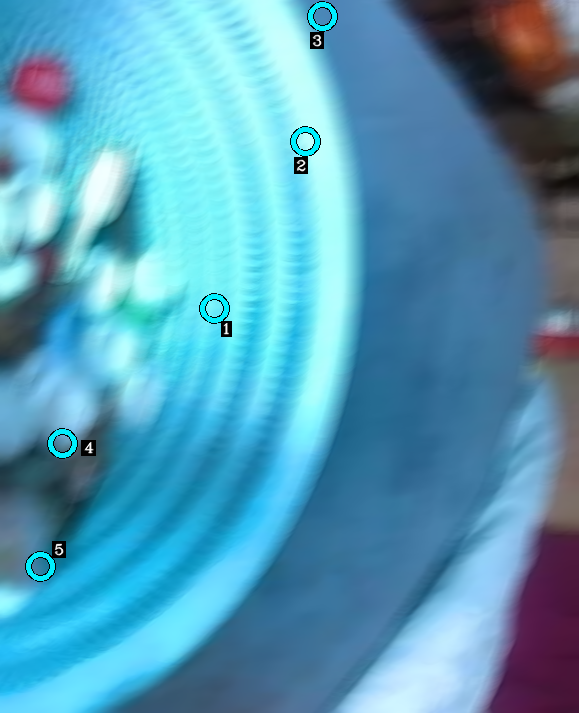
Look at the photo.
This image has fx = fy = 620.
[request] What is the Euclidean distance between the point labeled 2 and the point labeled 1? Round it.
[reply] Roughly 0.11 m.
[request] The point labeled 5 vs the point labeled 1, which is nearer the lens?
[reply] The point labeled 5.
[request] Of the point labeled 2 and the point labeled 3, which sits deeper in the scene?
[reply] The point labeled 3.
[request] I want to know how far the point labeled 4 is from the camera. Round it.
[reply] Roughly 0.27 m.
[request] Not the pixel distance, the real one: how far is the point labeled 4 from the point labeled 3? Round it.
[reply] Roughly 0.43 m.
